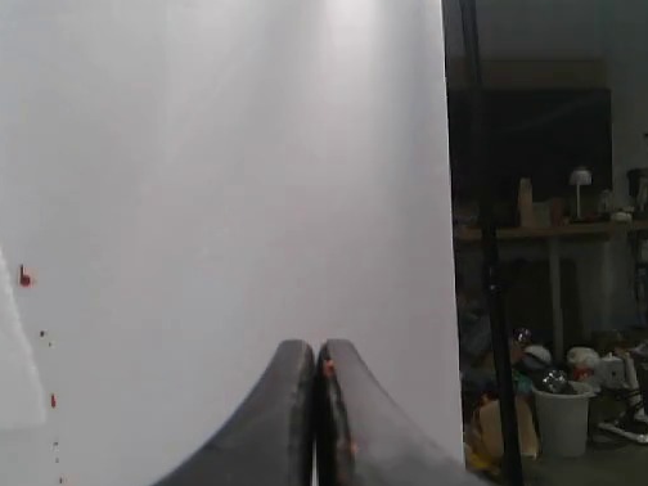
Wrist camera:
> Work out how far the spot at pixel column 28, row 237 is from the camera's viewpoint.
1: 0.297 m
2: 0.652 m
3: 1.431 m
2
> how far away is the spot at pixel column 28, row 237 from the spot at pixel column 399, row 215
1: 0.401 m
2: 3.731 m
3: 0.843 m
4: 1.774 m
1
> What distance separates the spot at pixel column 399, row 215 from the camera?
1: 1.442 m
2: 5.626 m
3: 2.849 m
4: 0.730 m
4
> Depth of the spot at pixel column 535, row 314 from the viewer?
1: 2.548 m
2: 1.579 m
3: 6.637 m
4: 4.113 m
4
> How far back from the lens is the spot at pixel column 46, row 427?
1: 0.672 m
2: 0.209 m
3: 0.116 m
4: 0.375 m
1
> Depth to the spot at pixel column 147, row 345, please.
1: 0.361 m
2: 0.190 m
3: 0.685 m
3
